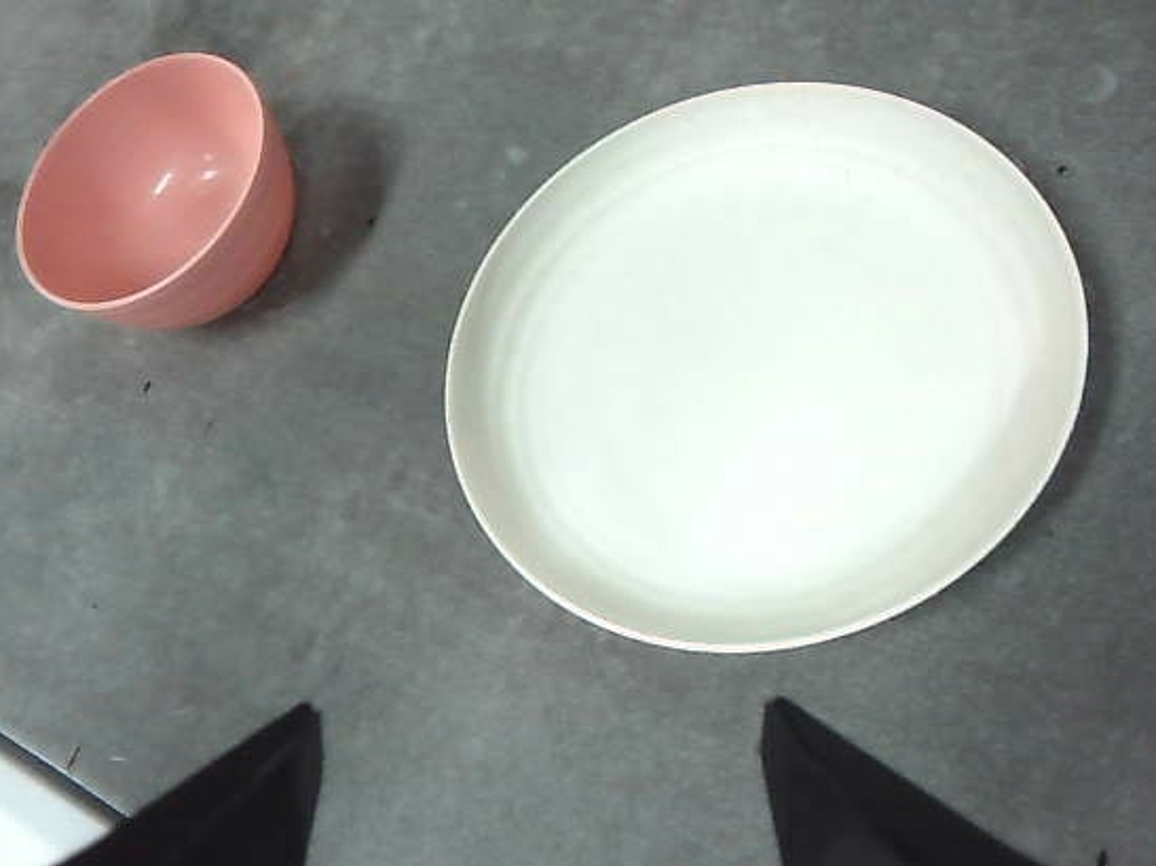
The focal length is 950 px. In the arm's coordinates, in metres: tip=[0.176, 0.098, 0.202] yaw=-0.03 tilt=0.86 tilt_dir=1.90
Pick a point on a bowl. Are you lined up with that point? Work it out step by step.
Bowl: pixel (153, 186)
Going straight down, the gripper lands at: (769, 842)
Gap right in the picture ≈ -0.237 m
Gap up in the picture ≈ 0.276 m
Picture right, in the arm's axes = (cos(yaw), sin(yaw)) = (cos(-0.03), sin(-0.03)) = (1.000, -0.030)
Picture up, in the arm's axes = (-sin(yaw), cos(yaw)) = (0.030, 1.000)
Move = gap right × picture right + gap up × picture up = -0.237 × (1.000, -0.030) + 0.276 × (0.030, 1.000) = (-0.229, 0.283) m
Target = tip + move = (0.176, 0.098) + (-0.229, 0.283) = (-0.053, 0.381) m
Length of the move = √((-0.229)² + 0.283²) = 0.364 m
Lined up (within 0.02 m)? 0.364 ≥ 0.02, so no
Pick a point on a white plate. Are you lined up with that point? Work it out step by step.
White plate: pixel (768, 360)
Going straight down, the gripper lands at: (769, 842)
Gap right in the picture ≈ 0.015 m
Gap up in the picture ≈ 0.154 m
Picture right, in the arm's axes = (cos(yaw), sin(yaw)) = (cos(-0.03), sin(-0.03)) = (1.000, -0.030)
Picture up, in the arm's axes = (-sin(yaw), cos(yaw)) = (0.030, 1.000)
Move = gap right × picture right + gap up × picture up = 0.015 × (1.000, -0.030) + 0.154 × (0.030, 1.000) = (0.020, 0.154) m
Target = tip + move = (0.176, 0.098) + (0.020, 0.154) = (0.196, 0.252) m
Length of the move = √(0.020² + 0.154²) = 0.155 m
Lined up (within 0.02 m)? 0.155 ≥ 0.02, so no
